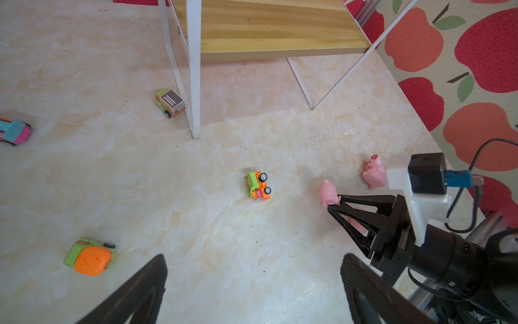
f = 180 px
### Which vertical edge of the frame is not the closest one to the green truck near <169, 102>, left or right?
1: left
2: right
2: right

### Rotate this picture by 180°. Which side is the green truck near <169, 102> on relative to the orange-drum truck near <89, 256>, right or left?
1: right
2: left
2: left

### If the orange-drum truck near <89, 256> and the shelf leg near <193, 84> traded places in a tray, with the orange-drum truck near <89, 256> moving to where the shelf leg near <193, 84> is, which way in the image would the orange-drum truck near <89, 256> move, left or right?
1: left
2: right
2: right

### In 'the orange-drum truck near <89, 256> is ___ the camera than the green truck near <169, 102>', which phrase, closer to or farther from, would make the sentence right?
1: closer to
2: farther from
1: closer to

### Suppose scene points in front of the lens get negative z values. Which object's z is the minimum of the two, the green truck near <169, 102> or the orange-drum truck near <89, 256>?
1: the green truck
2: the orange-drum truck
1: the green truck

